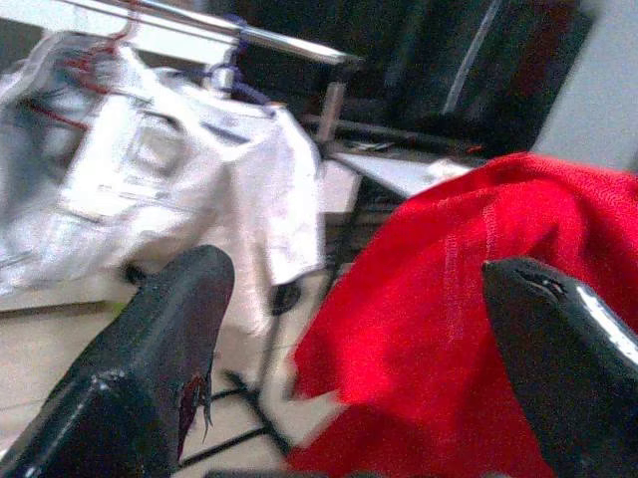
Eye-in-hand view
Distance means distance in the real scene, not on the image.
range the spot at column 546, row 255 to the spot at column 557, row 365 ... 83 mm
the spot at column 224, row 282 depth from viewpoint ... 96 mm
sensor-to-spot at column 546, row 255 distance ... 144 mm
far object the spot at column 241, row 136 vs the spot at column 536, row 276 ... the spot at column 241, row 136
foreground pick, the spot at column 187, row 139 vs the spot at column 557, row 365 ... the spot at column 557, row 365
